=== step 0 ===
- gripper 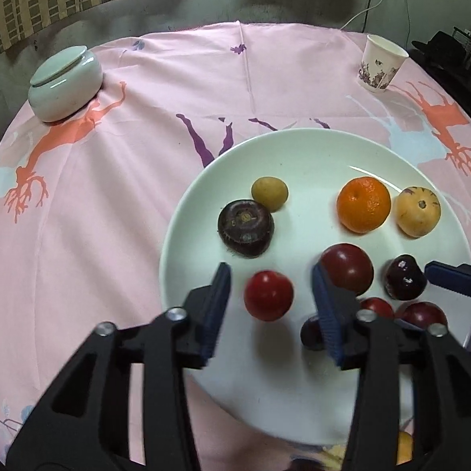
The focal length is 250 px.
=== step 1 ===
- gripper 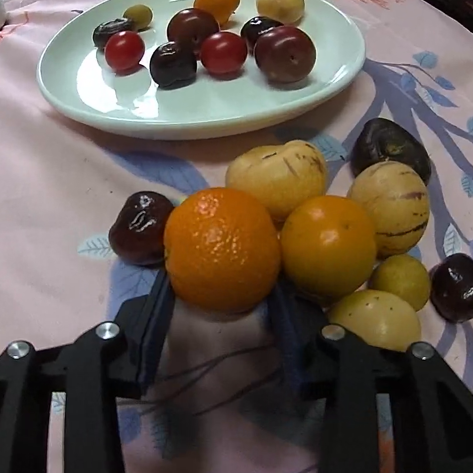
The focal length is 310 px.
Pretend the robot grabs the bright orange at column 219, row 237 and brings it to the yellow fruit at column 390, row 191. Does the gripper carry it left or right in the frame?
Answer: right
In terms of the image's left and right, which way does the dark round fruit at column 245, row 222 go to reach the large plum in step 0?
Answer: right
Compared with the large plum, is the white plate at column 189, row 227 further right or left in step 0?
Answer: left
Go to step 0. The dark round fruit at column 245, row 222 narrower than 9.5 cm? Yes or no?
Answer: yes
